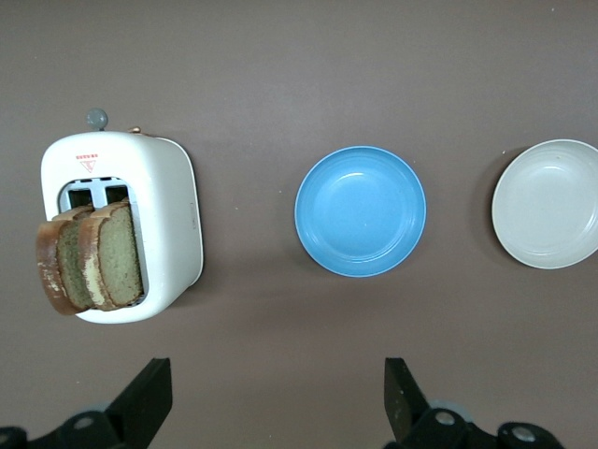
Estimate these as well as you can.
To reach the bread slice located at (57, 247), the blue plate located at (360, 205) would have to move horizontally in the image, toward the left.
the blue plate located at (360, 205) is the destination; in depth from the camera, the bread slice goes farther
